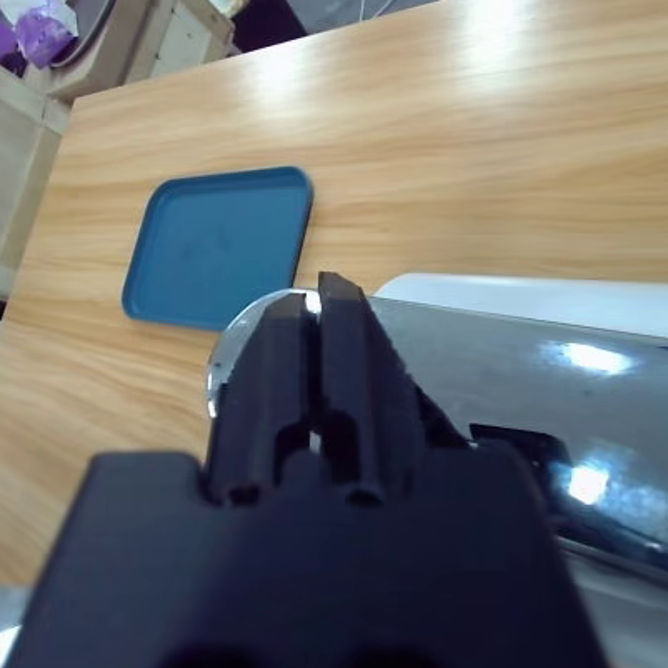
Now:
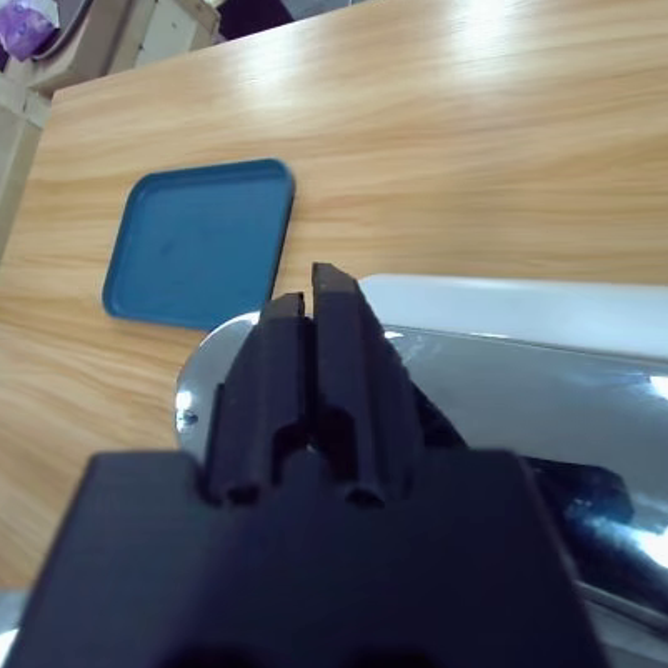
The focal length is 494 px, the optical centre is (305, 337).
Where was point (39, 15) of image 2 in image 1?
[58, 24]
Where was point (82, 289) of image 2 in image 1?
[101, 291]
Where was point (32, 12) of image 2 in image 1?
[51, 21]
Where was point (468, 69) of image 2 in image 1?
[483, 81]
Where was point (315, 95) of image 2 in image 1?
[333, 106]
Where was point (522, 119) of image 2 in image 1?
[536, 130]
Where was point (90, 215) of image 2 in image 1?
[110, 219]
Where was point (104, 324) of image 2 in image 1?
[122, 325]
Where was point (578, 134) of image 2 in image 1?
[591, 145]
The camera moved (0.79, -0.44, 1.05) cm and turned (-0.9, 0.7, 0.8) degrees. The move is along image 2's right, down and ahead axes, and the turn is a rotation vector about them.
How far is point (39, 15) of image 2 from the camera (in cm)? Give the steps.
Match in image 1: (58, 24)
Lens distortion: small
Without the rotation = (58, 24) rotated by (0.9, -0.7, -0.8) degrees = (43, 15)
Disparity in x = 43 - 39 = 4 px, too small to triangulate
Depth ≈ 126.2 cm
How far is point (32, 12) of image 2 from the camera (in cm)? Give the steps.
Match in image 1: (51, 21)
Lens distortion: small
Without the rotation = (51, 21) rotated by (0.9, -0.7, -0.8) degrees = (36, 12)
Disparity in x = 36 - 32 = 4 px, too small to triangulate
Depth ≈ 127.0 cm
